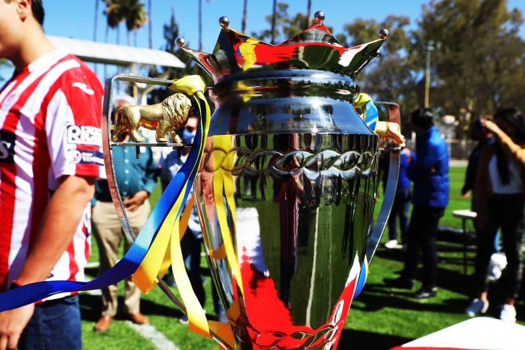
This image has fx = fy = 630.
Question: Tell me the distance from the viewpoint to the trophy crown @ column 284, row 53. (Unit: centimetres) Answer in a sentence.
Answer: The depth of the trophy crown @ column 284, row 53 is 85.2 cm.

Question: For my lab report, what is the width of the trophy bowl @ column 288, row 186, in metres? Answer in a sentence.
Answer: Edge to edge, the trophy bowl @ column 288, row 186 spans 0.277 m.

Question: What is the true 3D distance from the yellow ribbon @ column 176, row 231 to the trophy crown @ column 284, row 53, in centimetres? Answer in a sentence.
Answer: The real-world distance between the yellow ribbon @ column 176, row 231 and the trophy crown @ column 284, row 53 is approximately 30.8 cm.

